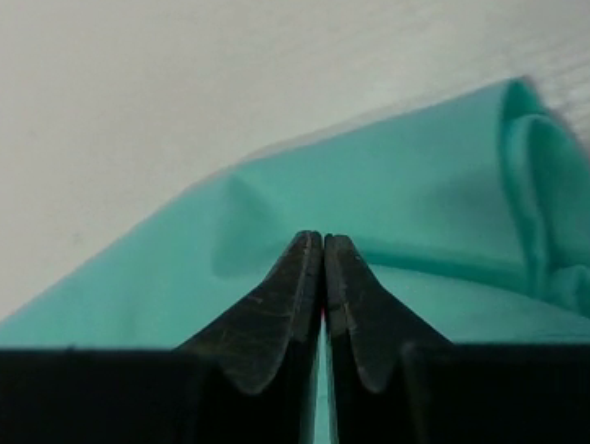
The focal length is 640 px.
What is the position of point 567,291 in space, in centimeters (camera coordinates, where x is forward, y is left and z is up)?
(16.6, -7.1, -1.8)

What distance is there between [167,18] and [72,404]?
0.750 feet

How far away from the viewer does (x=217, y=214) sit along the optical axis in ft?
0.78

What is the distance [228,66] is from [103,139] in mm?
72

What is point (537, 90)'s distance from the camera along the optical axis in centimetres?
17.4

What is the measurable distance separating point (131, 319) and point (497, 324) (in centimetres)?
15.7

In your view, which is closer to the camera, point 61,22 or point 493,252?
point 493,252

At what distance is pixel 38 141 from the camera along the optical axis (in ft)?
0.96

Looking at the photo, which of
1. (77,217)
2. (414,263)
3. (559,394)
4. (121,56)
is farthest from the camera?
(77,217)

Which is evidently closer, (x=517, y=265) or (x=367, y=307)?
(x=367, y=307)

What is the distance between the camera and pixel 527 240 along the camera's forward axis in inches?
6.63

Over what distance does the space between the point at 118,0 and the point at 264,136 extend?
0.09 metres

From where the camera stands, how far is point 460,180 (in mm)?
178

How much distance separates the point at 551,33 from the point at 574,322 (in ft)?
0.26

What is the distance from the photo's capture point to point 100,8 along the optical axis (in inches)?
10.18

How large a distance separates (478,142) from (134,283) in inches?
6.15

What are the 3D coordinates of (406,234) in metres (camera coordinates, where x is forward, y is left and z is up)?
(0.191, -0.033, -0.003)

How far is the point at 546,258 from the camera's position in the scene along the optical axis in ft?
0.55

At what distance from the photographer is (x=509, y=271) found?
0.566 feet

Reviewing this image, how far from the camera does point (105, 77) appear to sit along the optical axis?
0.26 meters

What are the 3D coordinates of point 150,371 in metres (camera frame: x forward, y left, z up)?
(0.034, 0.007, -0.008)

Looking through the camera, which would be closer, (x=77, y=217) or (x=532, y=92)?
(x=532, y=92)

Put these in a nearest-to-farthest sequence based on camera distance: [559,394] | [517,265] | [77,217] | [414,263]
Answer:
[559,394]
[517,265]
[414,263]
[77,217]
